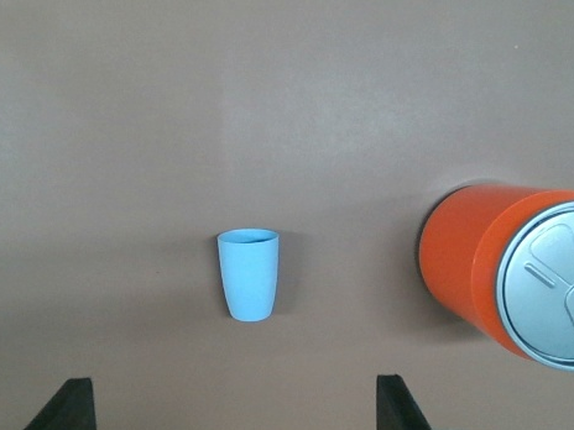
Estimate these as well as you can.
In which lateral direction, left or right, does the orange can at [549, 268] sit relative to the gripper?
=> right
In this image, is the light-blue cup at [246, 250] less than 32 inches from the tips of the fingers? Reply YES or NO.
=> YES
how far ahead of the gripper tips is the orange can at [549, 268] along its axis
(Unit: inches) No need to be exact. Number only.
=> 11
